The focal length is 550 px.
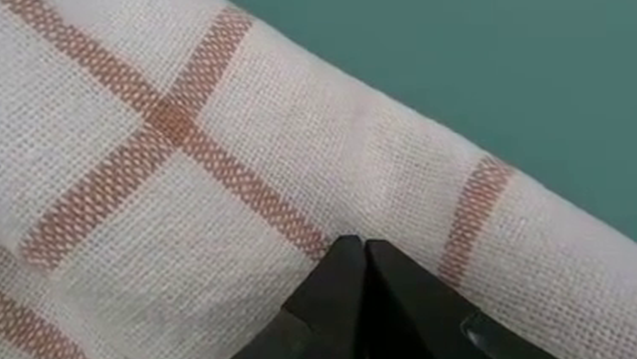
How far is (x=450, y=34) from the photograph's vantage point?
4.82 inches

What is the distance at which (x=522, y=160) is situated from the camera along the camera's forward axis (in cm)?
11.8

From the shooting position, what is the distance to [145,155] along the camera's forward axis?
0.097 meters

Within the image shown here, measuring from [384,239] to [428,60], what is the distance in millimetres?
42

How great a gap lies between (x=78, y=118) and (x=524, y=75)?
0.092 m

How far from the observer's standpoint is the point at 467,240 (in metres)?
0.101

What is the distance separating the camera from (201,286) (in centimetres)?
9.6

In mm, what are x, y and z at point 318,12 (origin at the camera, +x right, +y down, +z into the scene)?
(0, -37, 122)

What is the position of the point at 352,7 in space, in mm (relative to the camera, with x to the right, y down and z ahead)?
(8, -38, 122)

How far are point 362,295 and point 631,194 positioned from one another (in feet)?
0.232

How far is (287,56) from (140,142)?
0.106 feet

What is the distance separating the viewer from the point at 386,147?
0.106m

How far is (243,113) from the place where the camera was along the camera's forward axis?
103mm

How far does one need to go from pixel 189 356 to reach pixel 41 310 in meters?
0.034

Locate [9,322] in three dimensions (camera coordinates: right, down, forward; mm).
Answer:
(-62, 29, 109)

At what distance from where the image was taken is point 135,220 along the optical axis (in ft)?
0.312

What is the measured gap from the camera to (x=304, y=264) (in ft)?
0.333

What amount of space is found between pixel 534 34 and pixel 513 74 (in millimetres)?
11
